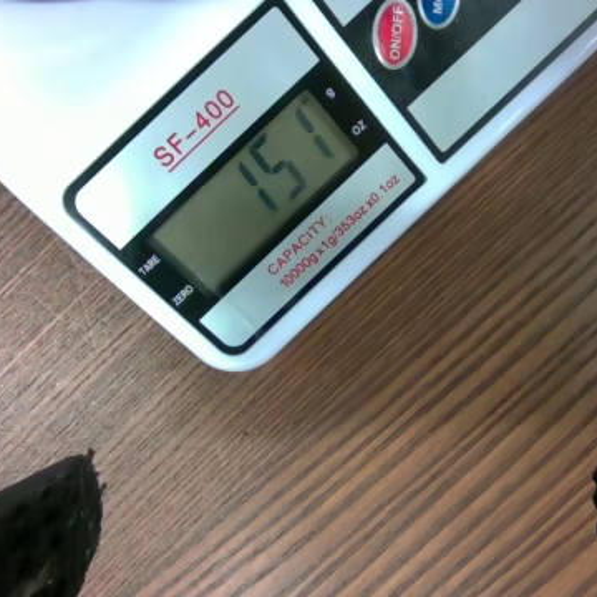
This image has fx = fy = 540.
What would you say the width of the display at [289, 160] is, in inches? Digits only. 0.8
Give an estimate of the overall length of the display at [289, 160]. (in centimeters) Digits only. 5.0
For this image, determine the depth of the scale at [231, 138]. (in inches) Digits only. 4.9
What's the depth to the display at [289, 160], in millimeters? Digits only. 129
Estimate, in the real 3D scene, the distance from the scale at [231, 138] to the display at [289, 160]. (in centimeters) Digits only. 1.4
